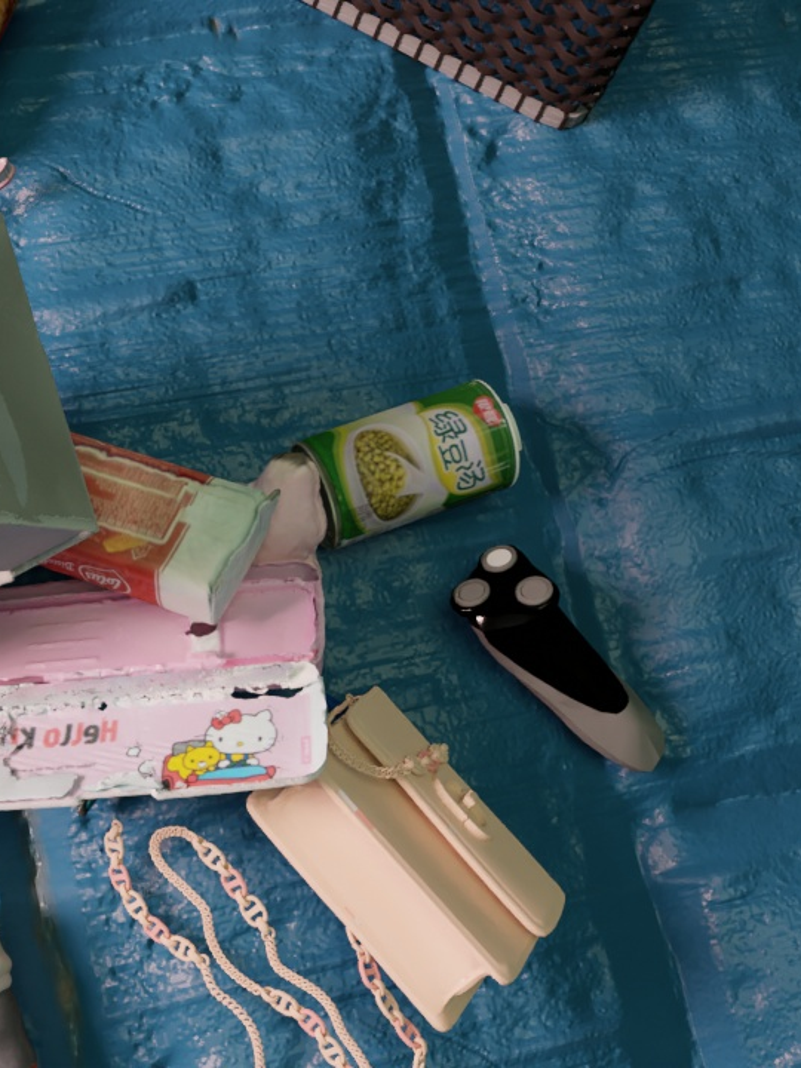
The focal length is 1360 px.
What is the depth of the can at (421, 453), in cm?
79.1
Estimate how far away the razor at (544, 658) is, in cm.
78.5
